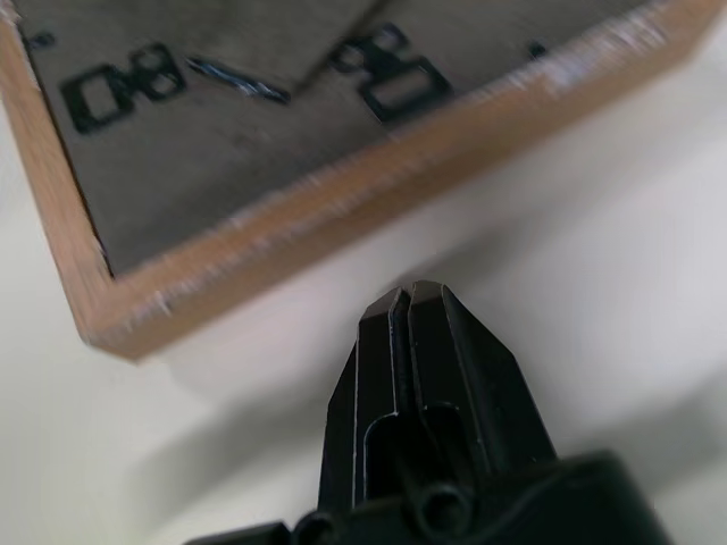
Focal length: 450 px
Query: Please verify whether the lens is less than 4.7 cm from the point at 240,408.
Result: No.
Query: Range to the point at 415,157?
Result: 9.6 cm.
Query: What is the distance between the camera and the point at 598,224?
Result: 11.4 cm.
